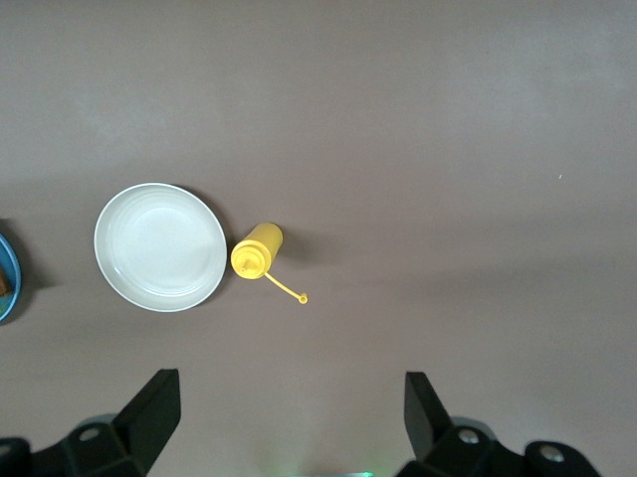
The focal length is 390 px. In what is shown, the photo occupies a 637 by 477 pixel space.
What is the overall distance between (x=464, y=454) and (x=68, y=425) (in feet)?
2.605

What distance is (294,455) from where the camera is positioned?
0.674m

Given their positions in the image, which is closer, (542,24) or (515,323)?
(542,24)

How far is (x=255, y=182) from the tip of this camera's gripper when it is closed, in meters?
0.441

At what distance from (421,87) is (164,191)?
0.397 metres

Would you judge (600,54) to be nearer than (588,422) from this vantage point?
Yes

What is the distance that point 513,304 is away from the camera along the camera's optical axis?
60.6cm

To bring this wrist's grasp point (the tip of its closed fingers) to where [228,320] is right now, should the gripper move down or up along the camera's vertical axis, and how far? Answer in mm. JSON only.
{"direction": "down", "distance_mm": 70}

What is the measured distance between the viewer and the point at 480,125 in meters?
0.548

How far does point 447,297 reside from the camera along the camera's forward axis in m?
0.605

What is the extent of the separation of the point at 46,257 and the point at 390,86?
58.8cm

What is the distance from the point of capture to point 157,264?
0.596 metres

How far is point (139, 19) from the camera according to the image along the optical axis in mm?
525

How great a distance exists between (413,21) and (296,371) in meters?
0.555

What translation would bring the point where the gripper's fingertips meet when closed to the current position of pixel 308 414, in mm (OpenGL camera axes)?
(-11, -239, -492)

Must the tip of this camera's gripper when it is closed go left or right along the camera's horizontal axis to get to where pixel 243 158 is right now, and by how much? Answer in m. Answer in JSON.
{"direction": "left", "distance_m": 0.103}

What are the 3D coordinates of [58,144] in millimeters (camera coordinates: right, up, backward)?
(-388, 142, -564)

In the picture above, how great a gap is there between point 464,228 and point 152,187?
0.465 meters

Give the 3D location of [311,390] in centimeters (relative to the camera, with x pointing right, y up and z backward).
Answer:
(-1.7, -25.2, -64.5)

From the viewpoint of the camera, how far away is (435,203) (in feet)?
1.879

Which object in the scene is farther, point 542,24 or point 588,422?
point 588,422

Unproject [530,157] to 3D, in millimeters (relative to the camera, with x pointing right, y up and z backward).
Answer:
(305, 120, -556)

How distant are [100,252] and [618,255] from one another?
0.789 meters

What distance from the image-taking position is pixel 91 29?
529mm

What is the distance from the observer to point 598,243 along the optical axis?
582 mm
